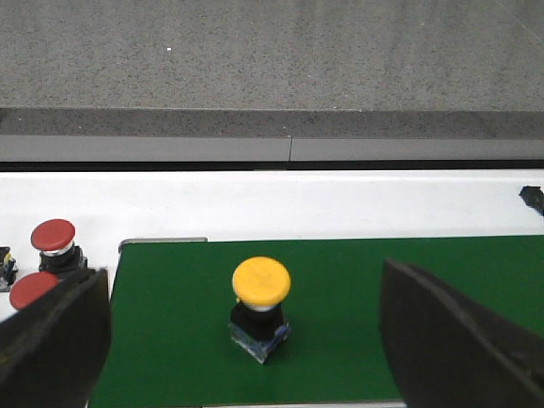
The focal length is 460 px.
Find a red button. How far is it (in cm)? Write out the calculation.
Position in the image: (54, 233)
Opposite edges: (32, 235), (74, 235)
Span in pixels = 74 - 32 = 42 px
Real span ≈ 3.6 cm
Depth = focal length * real span / span in pixels = 460 * 3.6 / 42 = 39.4 cm
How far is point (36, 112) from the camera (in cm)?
54.0
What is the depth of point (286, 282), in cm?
30.3
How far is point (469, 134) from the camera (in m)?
0.57
